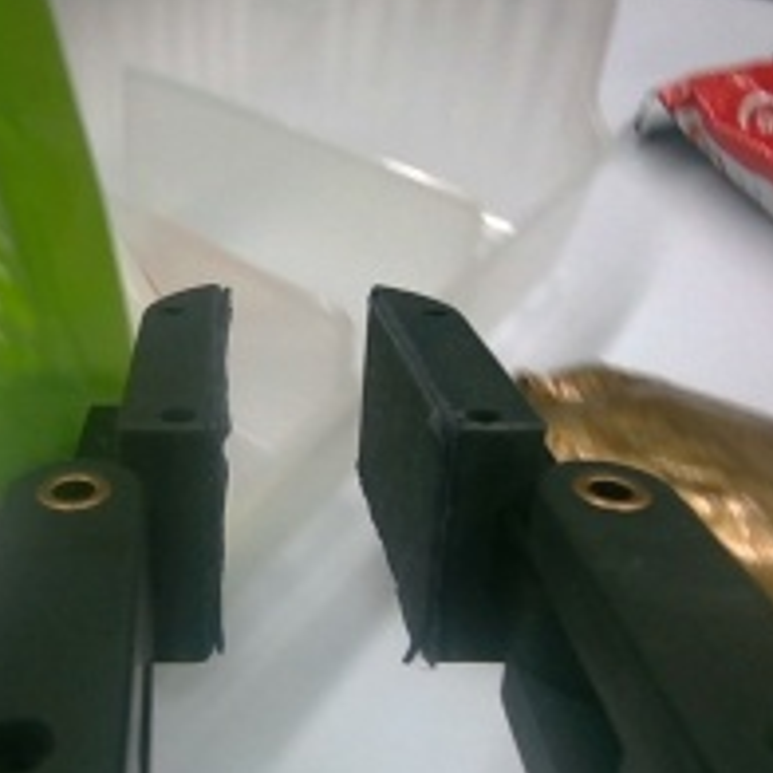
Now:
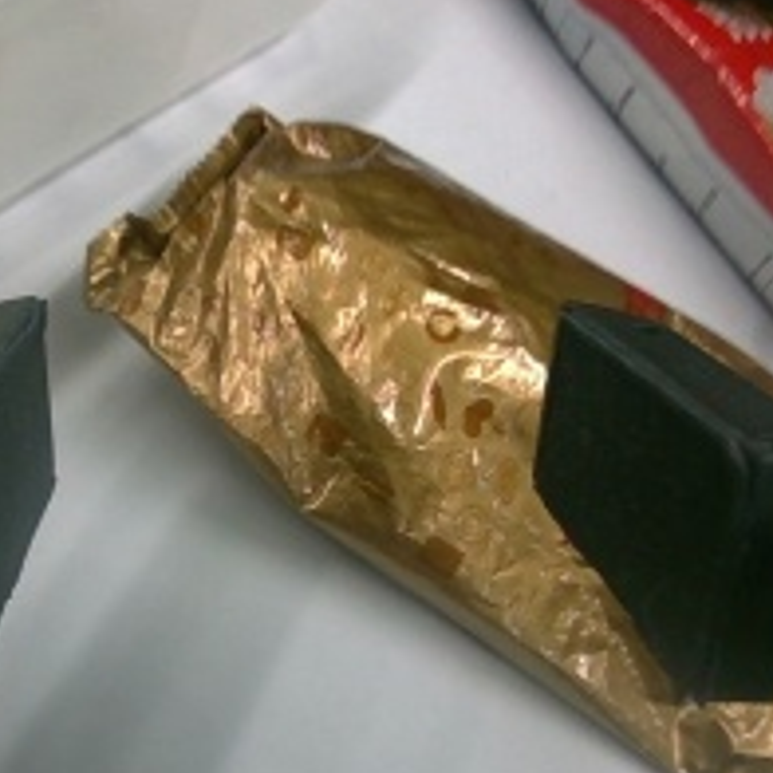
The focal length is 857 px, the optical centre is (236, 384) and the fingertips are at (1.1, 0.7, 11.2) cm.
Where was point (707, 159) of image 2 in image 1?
out of view
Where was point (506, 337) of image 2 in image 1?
[736, 514]
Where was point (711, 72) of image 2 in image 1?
out of view
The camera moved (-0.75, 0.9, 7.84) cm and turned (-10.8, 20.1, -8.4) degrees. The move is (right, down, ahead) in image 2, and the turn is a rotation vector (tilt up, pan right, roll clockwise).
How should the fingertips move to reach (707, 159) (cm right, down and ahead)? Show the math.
Match in image 1: out of view, so can't triangulate
Depth ~ 22.6 cm
Right of the camera ~ 12.6 cm
Down from the camera ~ -6.0 cm
From the fingertips = (right, down, depth) - fingertips = (12.6, -6.0, 22.6) - (1.1, 0.7, 11.2) = (11.5, -6.7, 11.4) cm
Between the fingers? no
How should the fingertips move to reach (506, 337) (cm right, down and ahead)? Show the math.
Match in image 1: (736, 514)
Lens distortion: small
Corrected for the turn = (736, 514) rotated by (10.8, -20.1, 8.4) degrees = (376, 386)
Parallax in x = 376 - 506 = -130 px
Pixels from centre = 376 - 236 = 140 px
Depth = (focal length * move right - pixels from centre * move ahead) / parallax = (857 * (-0.75) - 140 * 7.84) / (-130) = (-642.75 - 1097.6) / (-130) = -1740.35 / (-130) = 13.4 cm
Right of the camera = (x - centre x) * depth / focal length = (506 - 236) * 13.4 / 857 = 4.2 cm
Down from the camera = (y - centre y) * depth / focal length = (337 - 384) * 13.4 / 857 = -0.7 cm
From the fingertips = (right, down, depth) - fingertips = (4.2, -0.7, 13.4) - (1.1, 0.7, 11.2) = (3.1, -1.4, 2.2) cm
Between the fingers? no
